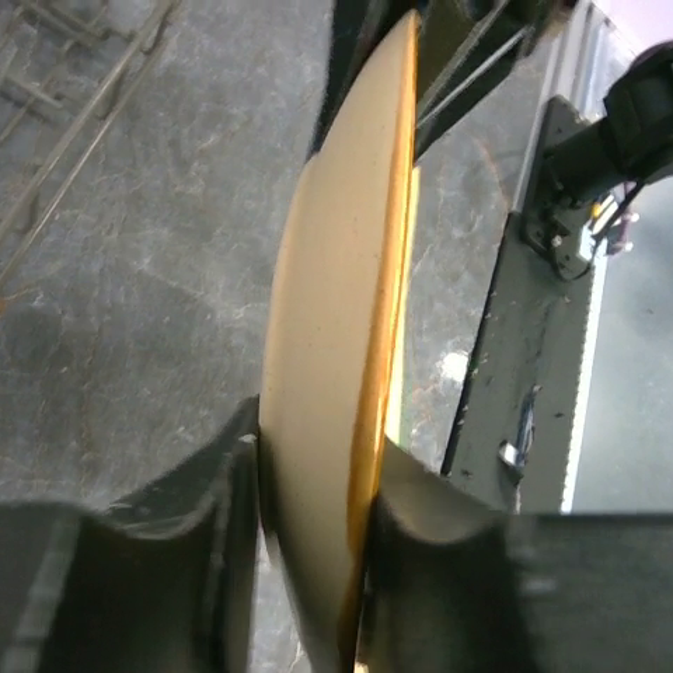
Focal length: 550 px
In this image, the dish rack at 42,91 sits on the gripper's left.
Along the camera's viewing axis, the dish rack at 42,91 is 319 mm out.
